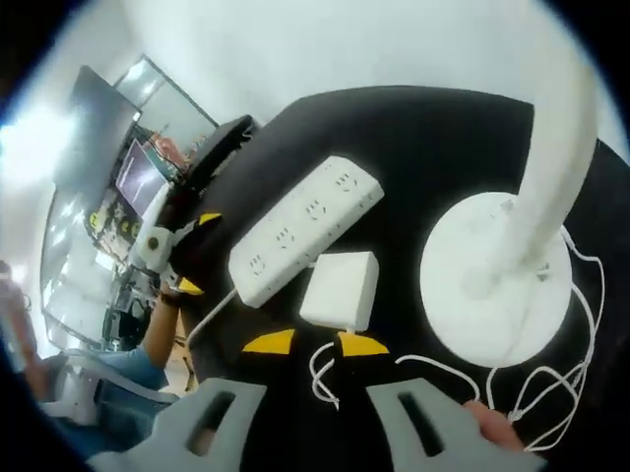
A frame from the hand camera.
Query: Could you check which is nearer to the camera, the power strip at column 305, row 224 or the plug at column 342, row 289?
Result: the plug
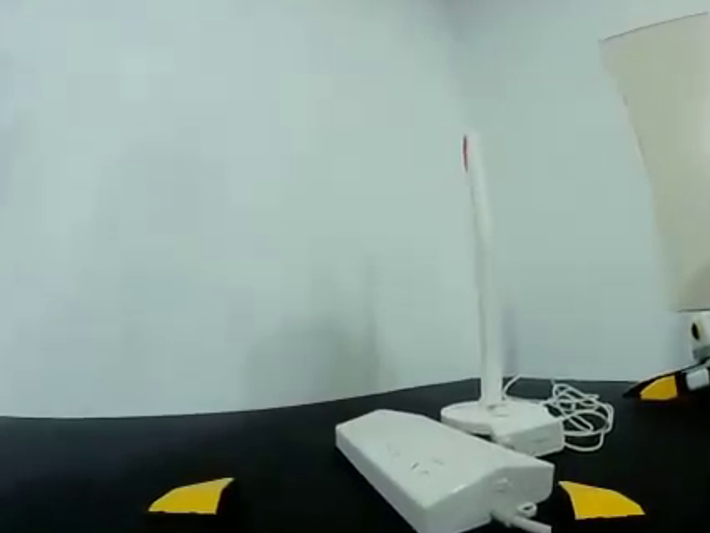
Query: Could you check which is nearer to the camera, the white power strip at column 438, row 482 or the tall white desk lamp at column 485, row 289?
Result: the white power strip
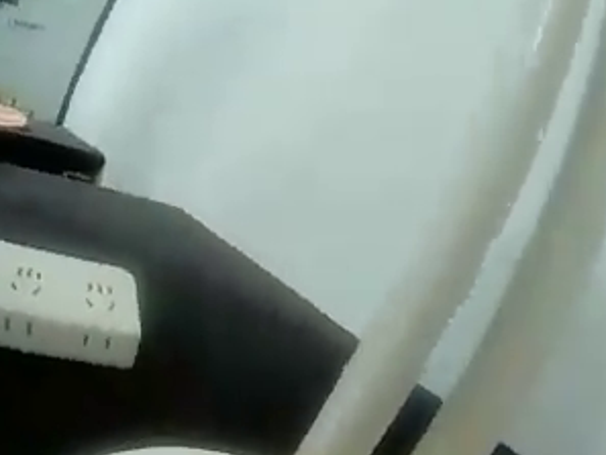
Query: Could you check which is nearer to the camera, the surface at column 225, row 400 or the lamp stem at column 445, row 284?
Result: the lamp stem at column 445, row 284
